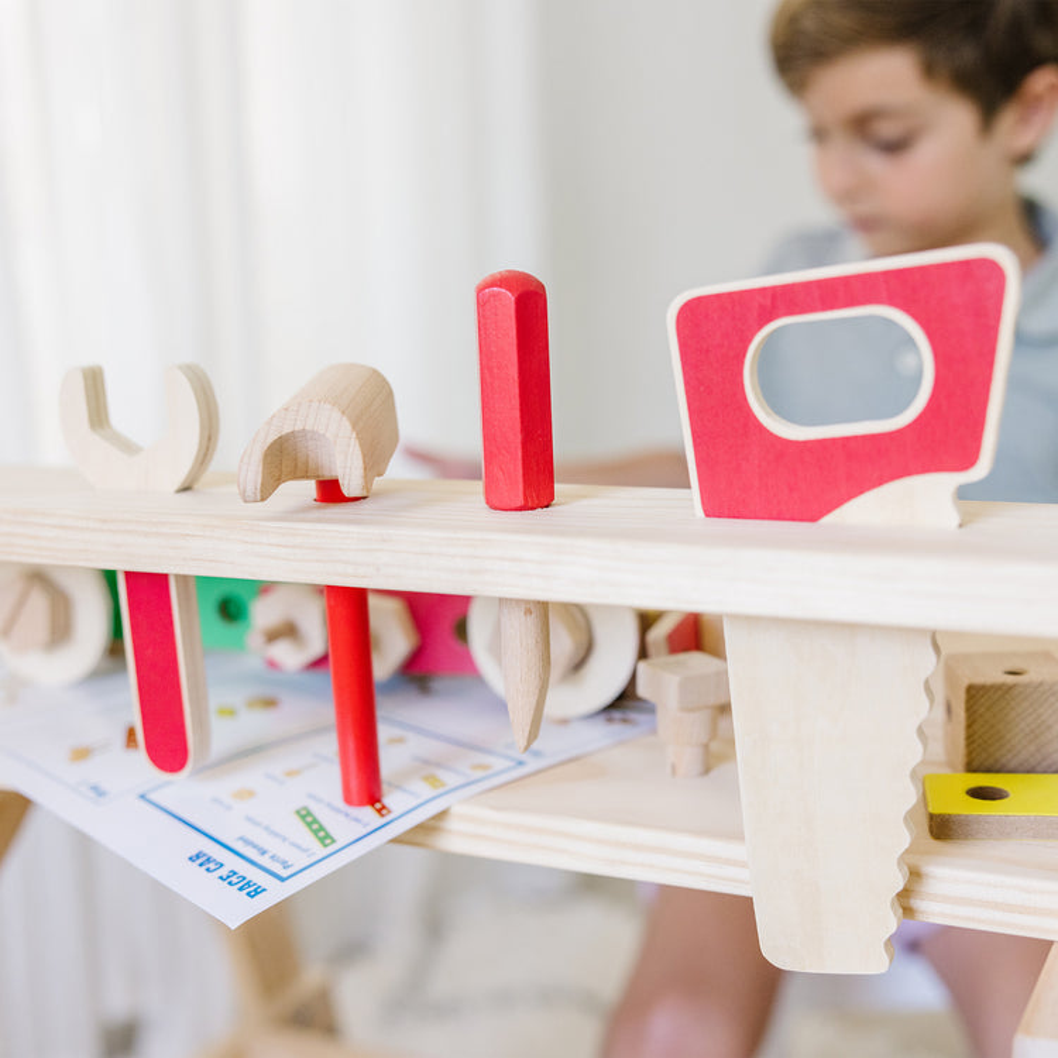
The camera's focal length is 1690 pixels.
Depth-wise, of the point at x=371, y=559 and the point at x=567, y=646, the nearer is the point at x=371, y=559.
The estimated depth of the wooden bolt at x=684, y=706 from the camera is sixty-eight centimetres.
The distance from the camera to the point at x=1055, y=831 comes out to sixty-two centimetres.
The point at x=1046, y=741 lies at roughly sixty-six centimetres from the camera.
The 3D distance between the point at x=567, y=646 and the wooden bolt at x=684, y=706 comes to seven centimetres.
